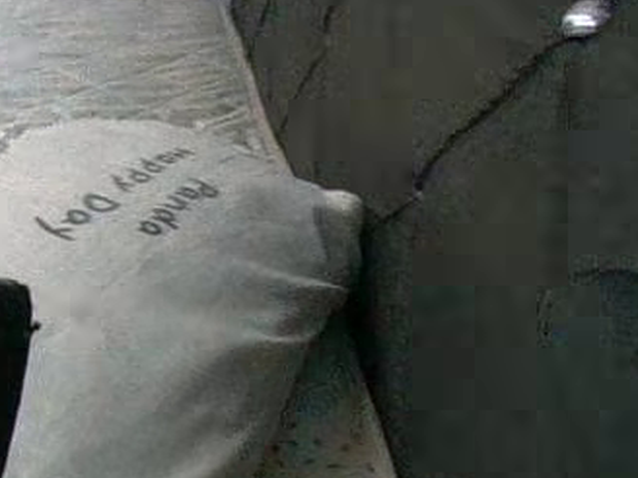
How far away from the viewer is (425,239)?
512 mm

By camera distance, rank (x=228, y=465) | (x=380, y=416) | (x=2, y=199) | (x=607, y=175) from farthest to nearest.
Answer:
(x=380, y=416) → (x=2, y=199) → (x=228, y=465) → (x=607, y=175)

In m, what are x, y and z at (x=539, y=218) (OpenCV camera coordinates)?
(0.101, -0.009, 0.381)

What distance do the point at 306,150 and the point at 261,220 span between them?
28.2cm

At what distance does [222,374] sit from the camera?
42.7cm

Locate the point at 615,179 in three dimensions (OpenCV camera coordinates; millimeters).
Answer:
(116, -23, 330)

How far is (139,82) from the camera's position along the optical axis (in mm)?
1039

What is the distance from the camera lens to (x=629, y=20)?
327mm

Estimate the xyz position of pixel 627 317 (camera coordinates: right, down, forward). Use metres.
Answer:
(0.033, 0.008, 0.089)

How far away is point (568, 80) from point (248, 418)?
0.768ft

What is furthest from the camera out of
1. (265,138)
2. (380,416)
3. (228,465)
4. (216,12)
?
(216,12)

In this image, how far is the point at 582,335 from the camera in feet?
0.322

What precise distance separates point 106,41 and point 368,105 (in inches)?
25.60

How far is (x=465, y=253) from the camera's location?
45.5cm

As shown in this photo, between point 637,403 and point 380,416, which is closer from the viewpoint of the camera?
point 637,403

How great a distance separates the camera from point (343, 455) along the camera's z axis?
0.542 meters

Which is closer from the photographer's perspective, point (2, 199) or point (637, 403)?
point (637, 403)

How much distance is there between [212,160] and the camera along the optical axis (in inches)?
22.54

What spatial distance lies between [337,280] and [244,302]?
130mm

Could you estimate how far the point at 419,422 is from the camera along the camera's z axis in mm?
509

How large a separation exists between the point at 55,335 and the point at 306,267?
210 mm

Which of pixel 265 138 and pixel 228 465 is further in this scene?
pixel 265 138

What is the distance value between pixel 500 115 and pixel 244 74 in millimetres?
728
